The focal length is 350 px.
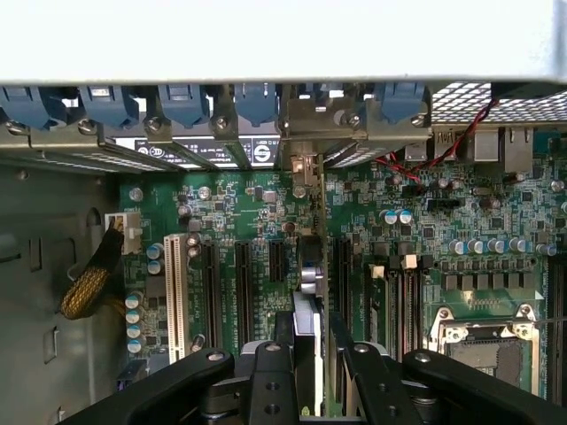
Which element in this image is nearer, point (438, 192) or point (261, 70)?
point (261, 70)

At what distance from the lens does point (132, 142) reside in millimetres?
120

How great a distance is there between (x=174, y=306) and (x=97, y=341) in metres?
0.045

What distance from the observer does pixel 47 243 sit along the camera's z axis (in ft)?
0.510

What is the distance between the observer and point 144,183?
0.701 feet

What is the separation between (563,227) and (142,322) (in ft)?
0.914

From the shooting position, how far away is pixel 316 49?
65 millimetres

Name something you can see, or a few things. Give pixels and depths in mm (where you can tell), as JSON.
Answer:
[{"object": "gpu", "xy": [307, 332]}, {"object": "motherboard", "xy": [416, 230], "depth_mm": 222}]

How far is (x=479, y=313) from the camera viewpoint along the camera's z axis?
22.7 centimetres

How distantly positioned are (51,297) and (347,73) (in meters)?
0.162

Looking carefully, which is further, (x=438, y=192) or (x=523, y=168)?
(x=438, y=192)

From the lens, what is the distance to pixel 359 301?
223 mm

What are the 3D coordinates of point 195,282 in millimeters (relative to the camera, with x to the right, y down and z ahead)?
(-54, 41, 217)

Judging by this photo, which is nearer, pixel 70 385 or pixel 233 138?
pixel 233 138

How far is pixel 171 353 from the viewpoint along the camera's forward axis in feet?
0.685

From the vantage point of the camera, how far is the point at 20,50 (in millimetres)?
62

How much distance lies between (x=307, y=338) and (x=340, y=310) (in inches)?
4.03

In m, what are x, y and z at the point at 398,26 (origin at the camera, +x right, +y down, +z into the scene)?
(0.022, -0.036, 0.066)
